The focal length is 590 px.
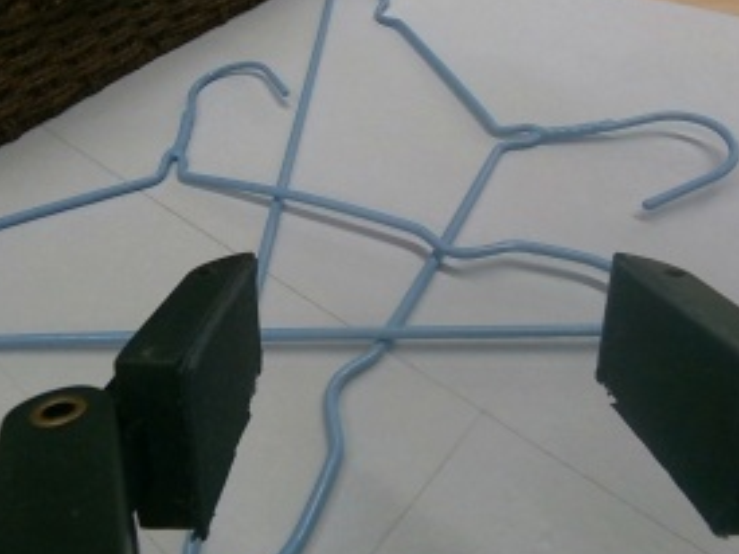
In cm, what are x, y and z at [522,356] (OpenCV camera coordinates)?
(5.2, 2.7, 19.9)

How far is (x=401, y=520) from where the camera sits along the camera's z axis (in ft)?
0.55

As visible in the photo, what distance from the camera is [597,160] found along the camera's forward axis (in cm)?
26.1

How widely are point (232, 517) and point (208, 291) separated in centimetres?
11.2

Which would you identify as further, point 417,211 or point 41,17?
point 41,17

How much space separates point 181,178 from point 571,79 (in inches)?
8.13

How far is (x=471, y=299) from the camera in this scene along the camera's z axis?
0.713 ft

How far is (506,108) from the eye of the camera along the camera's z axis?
0.962 ft

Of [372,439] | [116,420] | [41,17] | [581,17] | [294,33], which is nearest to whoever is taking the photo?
[116,420]

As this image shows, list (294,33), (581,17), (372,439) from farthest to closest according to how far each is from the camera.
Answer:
(294,33) > (581,17) > (372,439)

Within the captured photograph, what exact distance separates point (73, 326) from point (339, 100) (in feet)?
0.57

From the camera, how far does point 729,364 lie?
2.78 inches

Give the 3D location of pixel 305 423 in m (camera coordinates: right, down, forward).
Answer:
(-0.021, 0.048, 0.191)

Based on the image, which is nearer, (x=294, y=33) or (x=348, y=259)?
(x=348, y=259)

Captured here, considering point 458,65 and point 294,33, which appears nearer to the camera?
point 458,65

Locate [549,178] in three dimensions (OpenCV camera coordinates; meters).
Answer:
(0.080, -0.043, 0.256)

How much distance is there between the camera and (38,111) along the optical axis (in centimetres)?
32.2

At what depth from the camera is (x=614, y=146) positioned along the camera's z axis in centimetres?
26.6

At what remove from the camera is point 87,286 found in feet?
0.79

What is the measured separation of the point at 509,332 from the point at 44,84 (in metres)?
0.28

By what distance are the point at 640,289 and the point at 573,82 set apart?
245mm

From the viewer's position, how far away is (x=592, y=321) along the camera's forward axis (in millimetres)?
205

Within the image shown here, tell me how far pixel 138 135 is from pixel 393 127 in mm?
136
